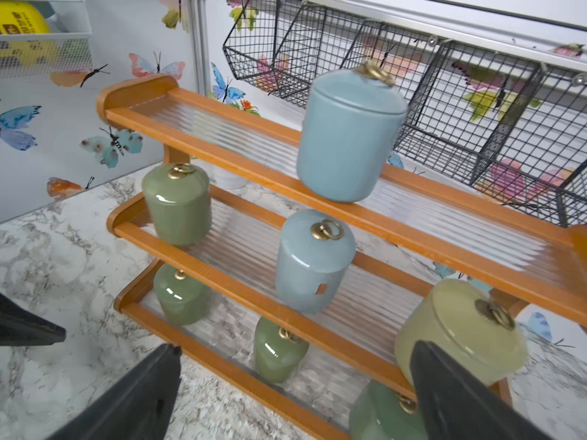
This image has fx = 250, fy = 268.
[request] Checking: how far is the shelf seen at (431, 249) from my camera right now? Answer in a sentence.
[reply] Seen from the camera, the shelf seen at (431, 249) lies at a depth of 192 mm.
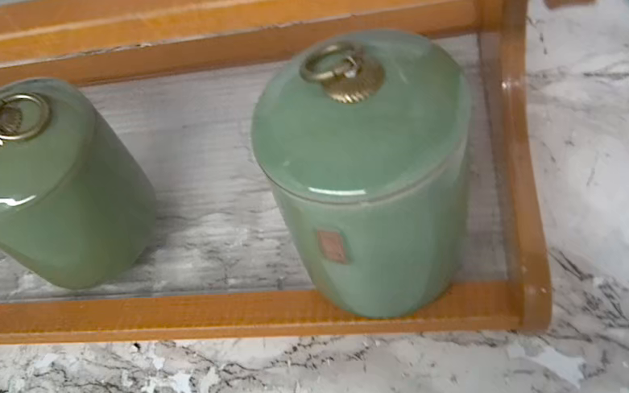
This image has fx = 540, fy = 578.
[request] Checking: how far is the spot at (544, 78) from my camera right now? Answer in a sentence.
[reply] Seen from the camera, the spot at (544, 78) lies at a depth of 313 mm.
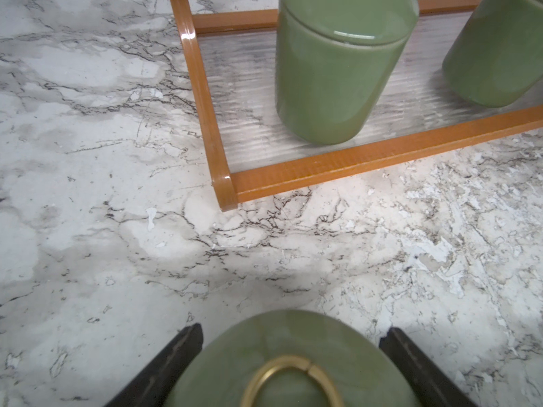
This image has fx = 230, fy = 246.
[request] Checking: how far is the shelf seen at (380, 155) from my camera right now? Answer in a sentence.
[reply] Seen from the camera, the shelf seen at (380, 155) lies at a depth of 163 mm.
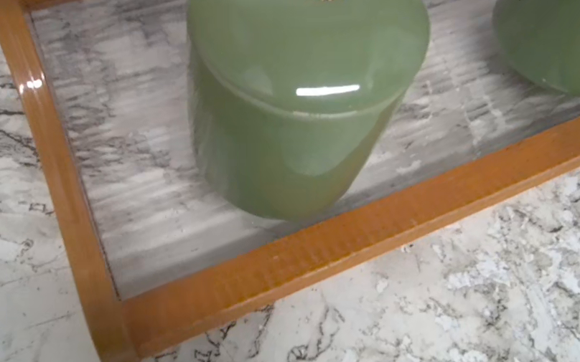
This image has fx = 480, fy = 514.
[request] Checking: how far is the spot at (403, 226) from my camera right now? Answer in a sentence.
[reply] Seen from the camera, the spot at (403, 226) lies at a depth of 202 mm.
